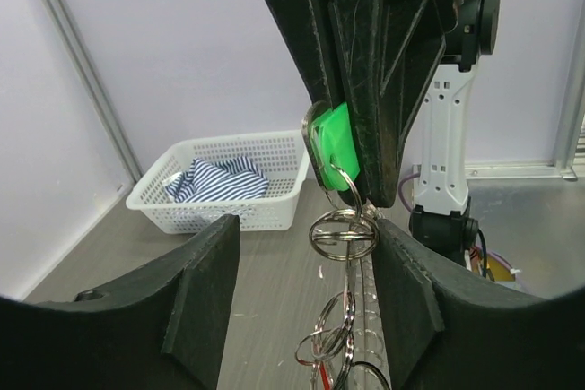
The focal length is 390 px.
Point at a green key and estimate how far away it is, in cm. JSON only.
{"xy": [330, 125], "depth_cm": 10.9}
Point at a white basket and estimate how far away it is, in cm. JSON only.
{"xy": [275, 150], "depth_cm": 89.5}
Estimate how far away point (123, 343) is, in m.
0.06
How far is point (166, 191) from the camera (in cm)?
83.8
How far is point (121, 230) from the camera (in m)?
0.84
